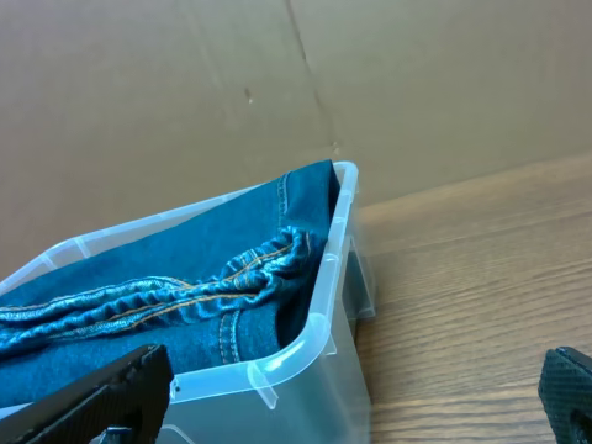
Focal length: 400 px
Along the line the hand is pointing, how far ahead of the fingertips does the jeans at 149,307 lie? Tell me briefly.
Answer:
Estimated 13.4 centimeters.
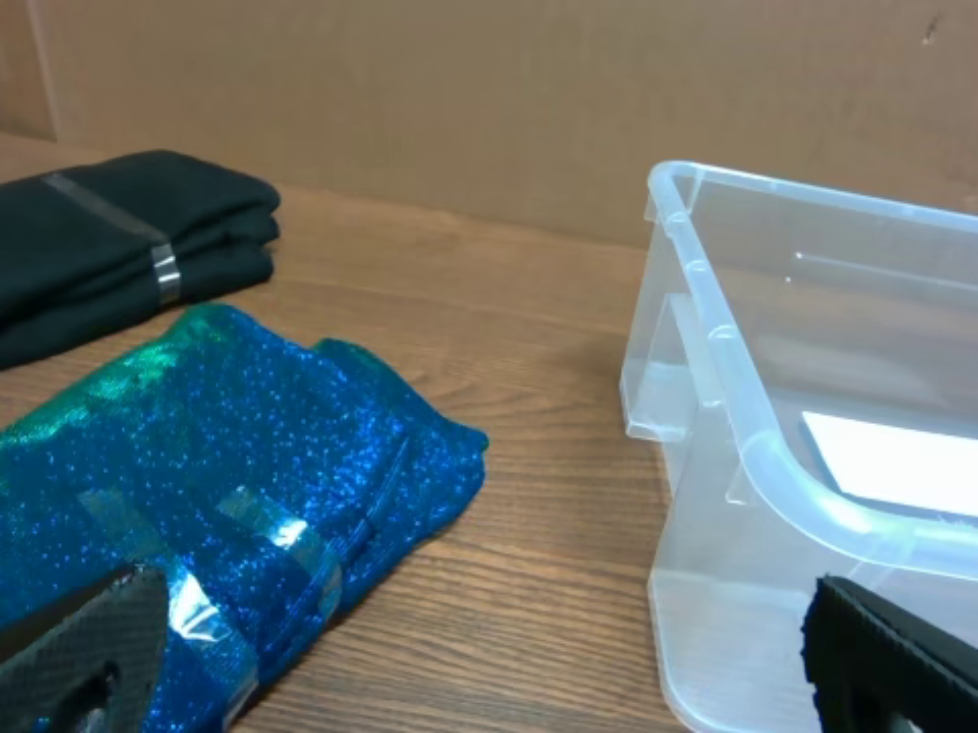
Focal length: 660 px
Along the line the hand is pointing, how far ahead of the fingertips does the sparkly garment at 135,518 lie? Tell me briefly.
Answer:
Estimated 10.3 centimeters.
